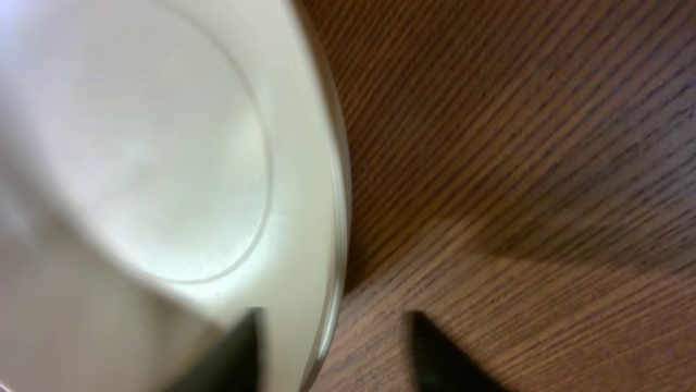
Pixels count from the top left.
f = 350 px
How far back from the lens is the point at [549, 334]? Roughly 4.6 inches.
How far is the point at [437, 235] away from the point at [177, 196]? Roughly 4.0 inches.
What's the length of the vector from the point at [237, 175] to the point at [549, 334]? Roughly 4.8 inches.
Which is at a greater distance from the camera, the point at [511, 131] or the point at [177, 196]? The point at [177, 196].
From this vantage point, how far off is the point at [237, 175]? Roughly 5.0 inches.
